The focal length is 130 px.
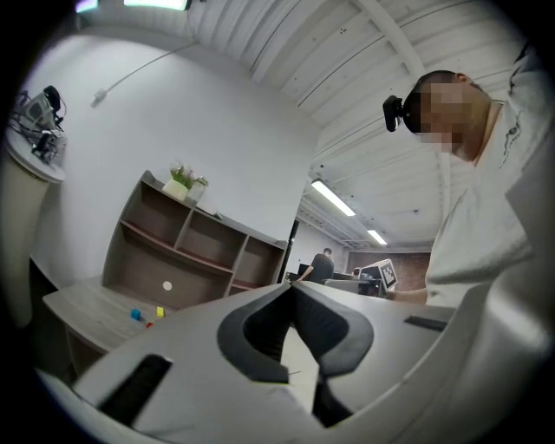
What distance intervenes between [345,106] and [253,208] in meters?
1.519

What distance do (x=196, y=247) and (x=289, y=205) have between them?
70.1 centimetres

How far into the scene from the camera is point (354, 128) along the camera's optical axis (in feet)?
4.330

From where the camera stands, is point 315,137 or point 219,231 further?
point 315,137

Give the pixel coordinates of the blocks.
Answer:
(135, 315)

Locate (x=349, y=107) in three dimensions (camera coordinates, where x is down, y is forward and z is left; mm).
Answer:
(-1256, 1113, -744)

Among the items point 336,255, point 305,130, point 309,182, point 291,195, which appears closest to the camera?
point 291,195

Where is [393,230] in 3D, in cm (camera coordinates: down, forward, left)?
(31.2, 305.8, -312.5)

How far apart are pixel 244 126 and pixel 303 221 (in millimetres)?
3461

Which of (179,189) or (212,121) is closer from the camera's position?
(179,189)

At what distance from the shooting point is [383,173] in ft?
5.699

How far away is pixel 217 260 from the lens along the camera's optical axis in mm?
688

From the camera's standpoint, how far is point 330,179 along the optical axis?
2308mm

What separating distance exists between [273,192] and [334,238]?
13.394 feet

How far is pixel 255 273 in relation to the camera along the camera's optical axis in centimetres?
79.5

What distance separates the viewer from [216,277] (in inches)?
26.31

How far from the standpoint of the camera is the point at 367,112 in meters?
1.073

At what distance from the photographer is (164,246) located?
459 millimetres
